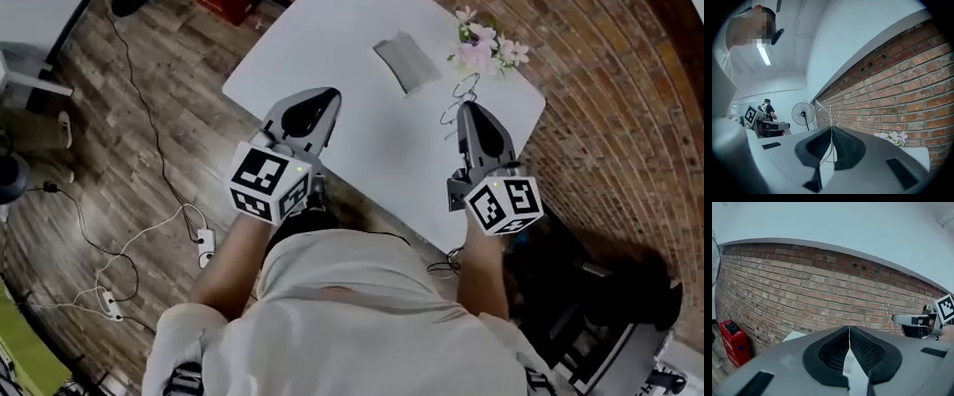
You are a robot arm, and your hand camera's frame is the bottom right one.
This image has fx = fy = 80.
| the surface at (809, 338) depth value | 3.2 in. |
| the surface at (775, 286)–the surface at (809, 338) distance | 28.8 in. |
| the surface at (792, 264) camera distance | 23.8 in. |
| Euclidean the surface at (862, 299)–the surface at (792, 264) | 25.0 in. |
| the surface at (775, 286) z-depth | 24.7 in. |
| spatial distance the surface at (896, 237) to the surface at (843, 315) | 30.0 in. |
| distance from camera to the surface at (896, 237) | 15.7 in. |
